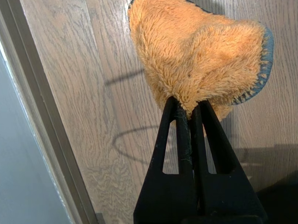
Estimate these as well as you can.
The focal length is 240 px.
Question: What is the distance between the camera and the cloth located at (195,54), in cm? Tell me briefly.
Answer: Approximately 12.8 centimetres.

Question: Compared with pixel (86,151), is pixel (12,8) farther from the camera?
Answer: No.

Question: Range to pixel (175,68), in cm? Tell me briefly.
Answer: Roughly 13.2 centimetres from the viewpoint.

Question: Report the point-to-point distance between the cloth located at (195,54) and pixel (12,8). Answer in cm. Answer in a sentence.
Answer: I get 40.6 centimetres.

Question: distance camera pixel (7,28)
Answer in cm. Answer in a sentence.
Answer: The depth is 39.8 centimetres.

